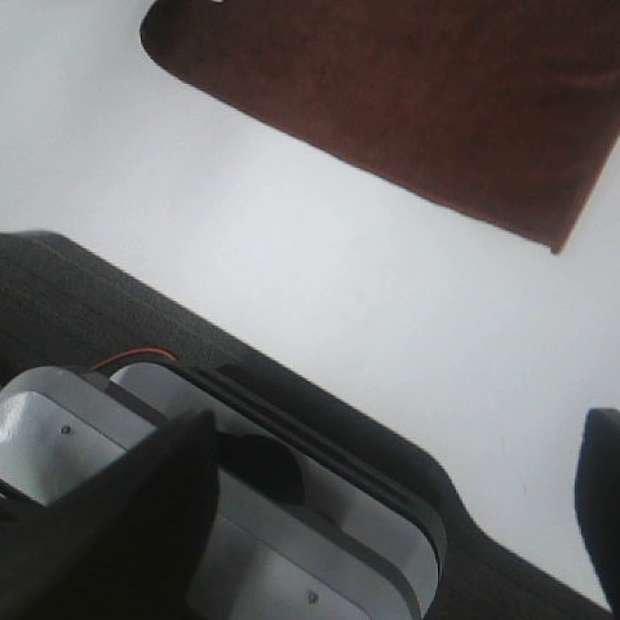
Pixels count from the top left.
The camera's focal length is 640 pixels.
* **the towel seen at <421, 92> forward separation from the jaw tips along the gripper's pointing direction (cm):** 33.0
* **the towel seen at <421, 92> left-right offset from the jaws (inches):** 0.9 right
